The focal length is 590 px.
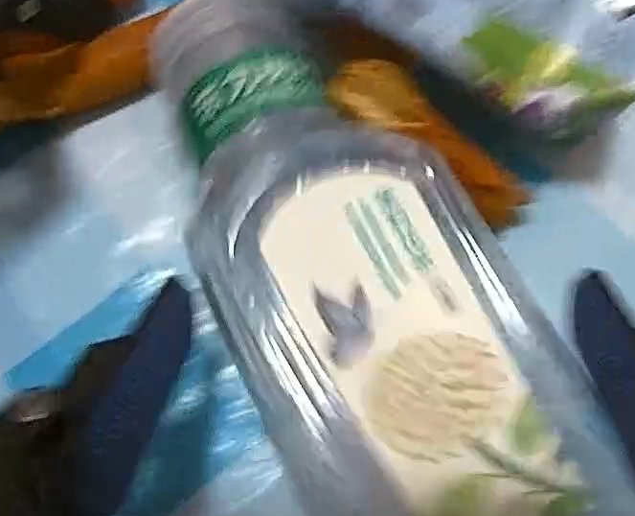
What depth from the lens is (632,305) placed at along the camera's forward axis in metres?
0.163

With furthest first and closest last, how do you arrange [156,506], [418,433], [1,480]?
[156,506], [418,433], [1,480]

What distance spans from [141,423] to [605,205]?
0.153 m

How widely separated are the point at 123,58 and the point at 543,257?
14.5 cm

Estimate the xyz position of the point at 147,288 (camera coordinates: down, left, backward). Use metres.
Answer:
(0.010, 0.049, -0.165)

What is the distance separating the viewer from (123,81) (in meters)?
0.177

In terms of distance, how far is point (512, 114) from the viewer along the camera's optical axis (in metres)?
0.159

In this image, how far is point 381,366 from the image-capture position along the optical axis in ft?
0.324

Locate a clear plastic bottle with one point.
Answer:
(364, 307)

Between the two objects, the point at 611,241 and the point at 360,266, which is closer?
the point at 360,266

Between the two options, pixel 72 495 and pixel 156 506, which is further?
pixel 156 506

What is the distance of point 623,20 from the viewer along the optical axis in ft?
0.484

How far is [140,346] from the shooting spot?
3.90 inches

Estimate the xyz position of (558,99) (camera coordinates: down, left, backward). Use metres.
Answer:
(-0.044, -0.069, -0.155)

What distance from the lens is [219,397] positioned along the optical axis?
0.154 metres

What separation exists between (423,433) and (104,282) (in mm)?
107

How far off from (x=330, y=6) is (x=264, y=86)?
0.136ft

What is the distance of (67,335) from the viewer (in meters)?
0.158
